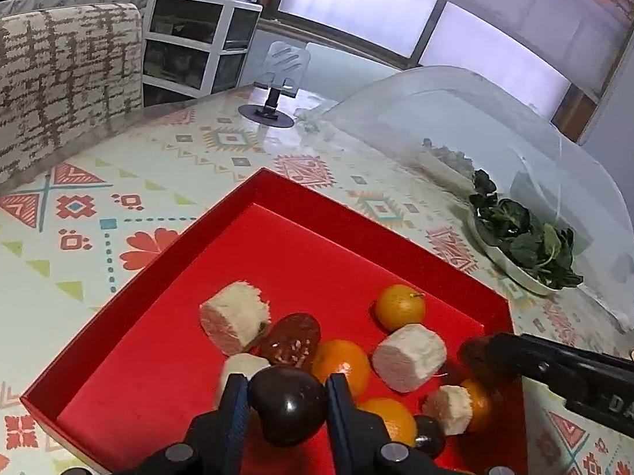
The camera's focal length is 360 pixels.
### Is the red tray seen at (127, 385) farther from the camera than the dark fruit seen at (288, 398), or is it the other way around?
red tray

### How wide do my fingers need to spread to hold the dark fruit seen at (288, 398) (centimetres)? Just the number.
2.3

